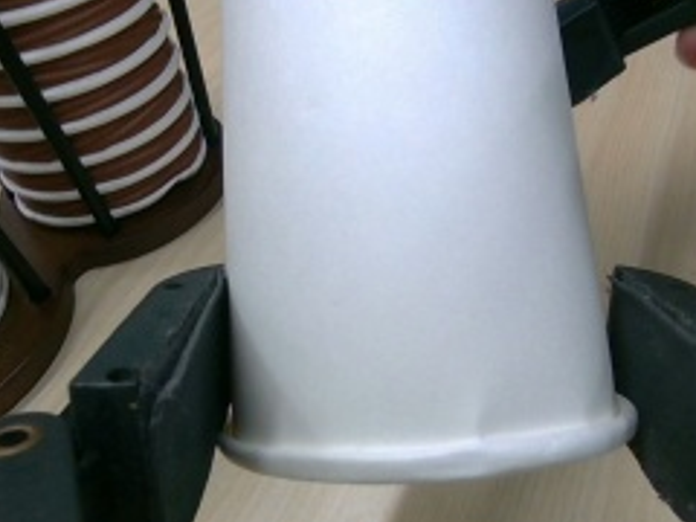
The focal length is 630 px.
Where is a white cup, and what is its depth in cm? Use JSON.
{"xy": [421, 366], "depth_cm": 7.4}
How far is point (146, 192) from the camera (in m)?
0.255
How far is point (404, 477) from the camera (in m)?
0.072
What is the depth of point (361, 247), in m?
0.076
